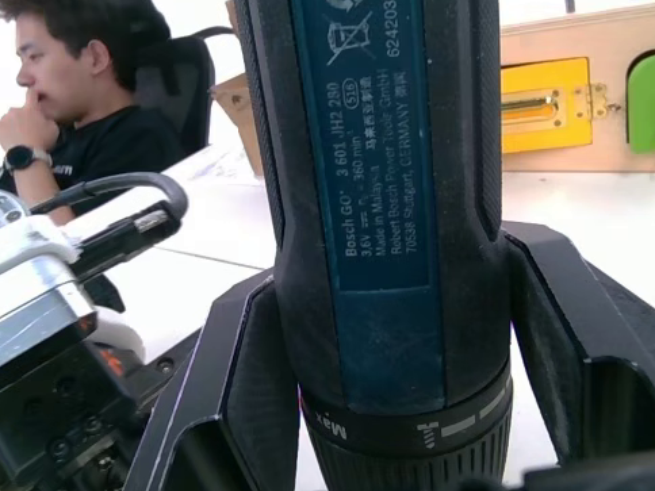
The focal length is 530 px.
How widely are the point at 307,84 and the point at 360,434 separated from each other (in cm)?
5.2

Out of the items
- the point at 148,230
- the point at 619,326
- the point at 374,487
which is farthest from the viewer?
the point at 148,230

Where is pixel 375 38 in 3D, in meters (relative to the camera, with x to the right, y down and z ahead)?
(0.006, -0.024, 0.061)

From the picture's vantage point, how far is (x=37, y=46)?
1016 mm

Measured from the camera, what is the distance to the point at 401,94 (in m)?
0.062

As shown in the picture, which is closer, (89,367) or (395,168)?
(395,168)

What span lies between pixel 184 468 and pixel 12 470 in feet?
0.327

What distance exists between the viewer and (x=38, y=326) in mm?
105

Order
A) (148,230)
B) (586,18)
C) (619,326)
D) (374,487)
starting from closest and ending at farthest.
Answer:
(619,326), (374,487), (148,230), (586,18)

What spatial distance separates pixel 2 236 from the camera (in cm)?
11.2

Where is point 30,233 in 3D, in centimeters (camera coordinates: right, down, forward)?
(-6.1, -0.3, 11.1)

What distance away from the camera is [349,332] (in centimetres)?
7.5

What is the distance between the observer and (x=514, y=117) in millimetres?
393

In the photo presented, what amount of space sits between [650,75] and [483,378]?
0.337 metres

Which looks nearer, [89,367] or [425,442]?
[425,442]

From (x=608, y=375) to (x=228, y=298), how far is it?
0.184 ft

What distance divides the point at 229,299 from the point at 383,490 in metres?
0.040

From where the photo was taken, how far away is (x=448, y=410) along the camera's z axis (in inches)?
3.10

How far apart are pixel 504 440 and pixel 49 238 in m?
0.096

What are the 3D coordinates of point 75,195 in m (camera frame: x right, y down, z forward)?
(-0.111, -0.022, 0.237)

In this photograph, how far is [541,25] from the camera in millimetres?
362

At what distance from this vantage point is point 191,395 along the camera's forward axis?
66 millimetres

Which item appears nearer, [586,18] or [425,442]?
[425,442]
